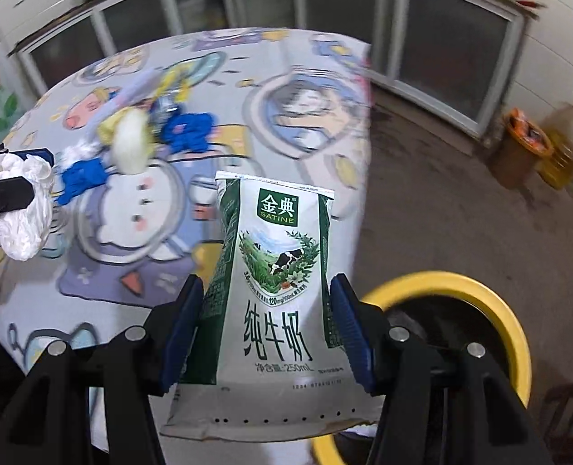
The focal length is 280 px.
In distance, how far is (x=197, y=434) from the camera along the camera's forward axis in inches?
2.87

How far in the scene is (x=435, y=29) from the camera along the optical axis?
762 mm

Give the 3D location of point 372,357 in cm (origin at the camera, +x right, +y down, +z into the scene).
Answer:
(2.6, 3.7, 7.4)

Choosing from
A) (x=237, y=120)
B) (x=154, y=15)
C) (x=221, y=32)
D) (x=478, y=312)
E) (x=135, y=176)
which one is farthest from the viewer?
(x=154, y=15)

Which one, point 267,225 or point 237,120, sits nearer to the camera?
point 267,225

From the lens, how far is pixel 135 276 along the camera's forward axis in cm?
24.4

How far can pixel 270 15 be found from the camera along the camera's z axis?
1.309m

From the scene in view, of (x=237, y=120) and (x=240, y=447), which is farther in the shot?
(x=237, y=120)

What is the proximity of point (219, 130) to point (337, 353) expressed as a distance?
0.329 metres

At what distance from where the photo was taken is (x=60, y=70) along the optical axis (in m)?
0.986

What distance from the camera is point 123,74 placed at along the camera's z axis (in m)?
0.501

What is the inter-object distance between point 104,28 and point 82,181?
147.9cm

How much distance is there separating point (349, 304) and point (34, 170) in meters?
0.186

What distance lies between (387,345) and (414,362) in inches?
0.45

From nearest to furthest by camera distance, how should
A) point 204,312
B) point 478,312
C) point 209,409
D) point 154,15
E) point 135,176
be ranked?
1. point 209,409
2. point 204,312
3. point 478,312
4. point 135,176
5. point 154,15

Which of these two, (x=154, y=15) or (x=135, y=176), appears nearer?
(x=135, y=176)

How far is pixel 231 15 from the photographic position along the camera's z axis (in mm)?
1479

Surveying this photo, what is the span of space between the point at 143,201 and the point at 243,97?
0.736 ft

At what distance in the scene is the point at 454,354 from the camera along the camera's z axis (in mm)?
71

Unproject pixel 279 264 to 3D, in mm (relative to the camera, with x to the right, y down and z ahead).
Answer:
(-3, 15, 128)

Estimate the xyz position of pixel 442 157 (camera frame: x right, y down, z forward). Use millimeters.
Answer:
(691, -313, 1054)

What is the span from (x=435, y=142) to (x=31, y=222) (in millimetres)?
1357

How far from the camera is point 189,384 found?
86 mm
